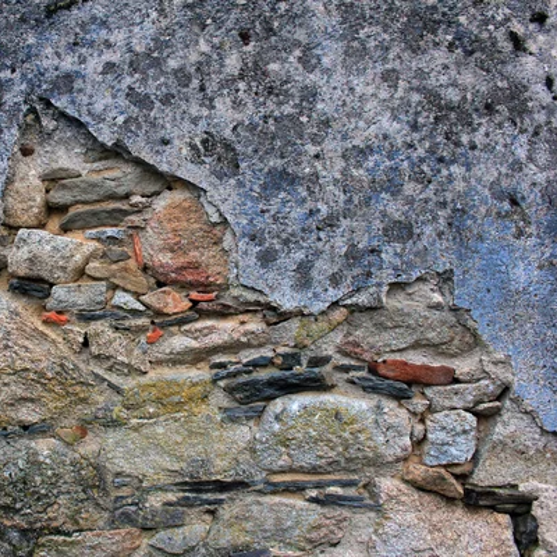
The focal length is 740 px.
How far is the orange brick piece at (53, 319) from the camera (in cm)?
212.5
